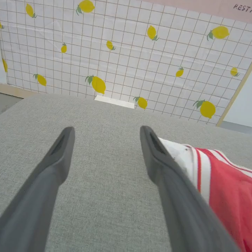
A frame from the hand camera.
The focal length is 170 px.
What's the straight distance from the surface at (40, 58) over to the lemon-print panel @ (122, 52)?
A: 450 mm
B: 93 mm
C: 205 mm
A: 450 mm
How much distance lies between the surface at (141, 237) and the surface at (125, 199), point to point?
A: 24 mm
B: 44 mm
B: 44 mm
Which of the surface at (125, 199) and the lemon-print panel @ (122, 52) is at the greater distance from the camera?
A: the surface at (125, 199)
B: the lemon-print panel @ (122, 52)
B: the lemon-print panel @ (122, 52)
